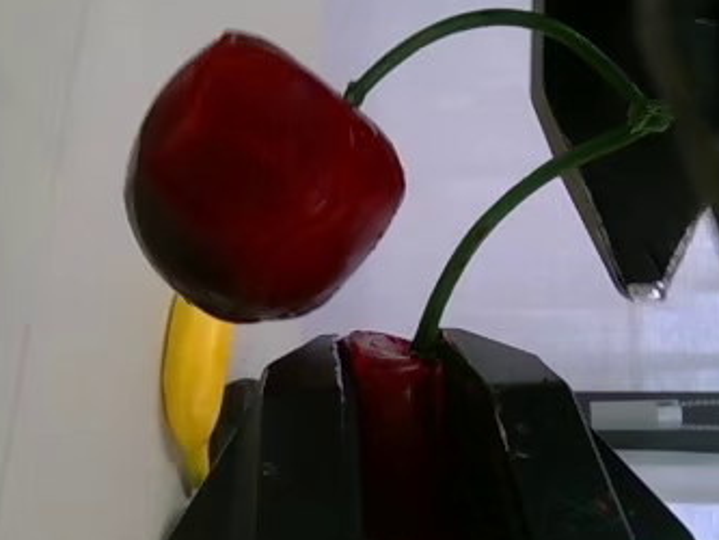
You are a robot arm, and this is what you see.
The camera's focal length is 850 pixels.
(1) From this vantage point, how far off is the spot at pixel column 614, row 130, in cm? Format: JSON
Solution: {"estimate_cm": 9.1}
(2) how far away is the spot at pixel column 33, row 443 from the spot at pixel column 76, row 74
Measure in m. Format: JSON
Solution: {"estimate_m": 0.151}
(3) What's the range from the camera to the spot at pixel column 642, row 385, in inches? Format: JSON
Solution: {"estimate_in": 30.4}
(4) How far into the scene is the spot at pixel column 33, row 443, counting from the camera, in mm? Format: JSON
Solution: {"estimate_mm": 309}
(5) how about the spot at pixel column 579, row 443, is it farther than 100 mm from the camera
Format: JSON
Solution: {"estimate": false}
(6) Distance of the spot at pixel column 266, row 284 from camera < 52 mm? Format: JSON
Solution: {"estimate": false}
